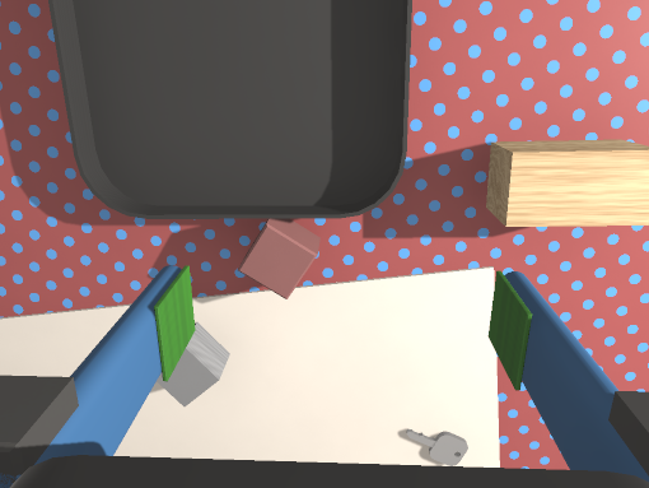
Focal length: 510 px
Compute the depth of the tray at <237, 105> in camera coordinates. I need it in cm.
27.2 centimetres.
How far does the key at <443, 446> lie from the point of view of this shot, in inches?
Close to 13.0 inches.
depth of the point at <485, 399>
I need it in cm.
Around 32.3 centimetres.
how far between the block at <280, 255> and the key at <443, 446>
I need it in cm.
Straight line: 17.1 centimetres.
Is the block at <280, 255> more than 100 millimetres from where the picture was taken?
Yes.
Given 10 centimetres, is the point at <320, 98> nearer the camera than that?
No.
